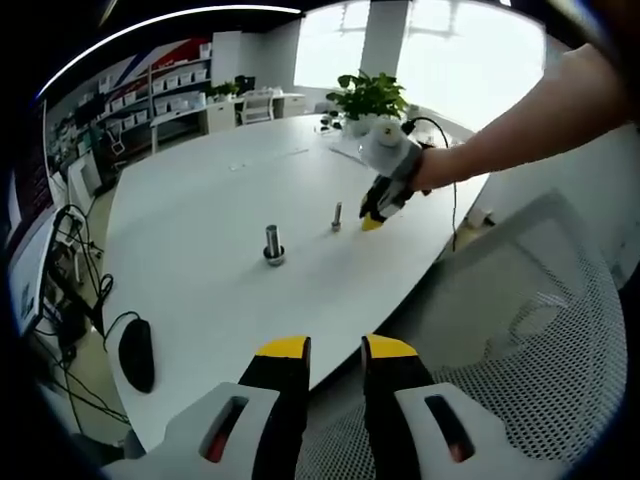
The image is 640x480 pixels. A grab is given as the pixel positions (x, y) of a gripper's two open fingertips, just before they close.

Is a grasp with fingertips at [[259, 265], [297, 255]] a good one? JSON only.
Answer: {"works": false, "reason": "misses"}

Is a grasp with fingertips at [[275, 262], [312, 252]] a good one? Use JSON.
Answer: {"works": false, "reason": "misses"}

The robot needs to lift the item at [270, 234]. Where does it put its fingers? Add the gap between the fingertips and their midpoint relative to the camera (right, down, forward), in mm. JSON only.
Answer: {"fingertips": [[261, 247], [284, 240]], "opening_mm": 40, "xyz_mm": [-91, 3, 326]}

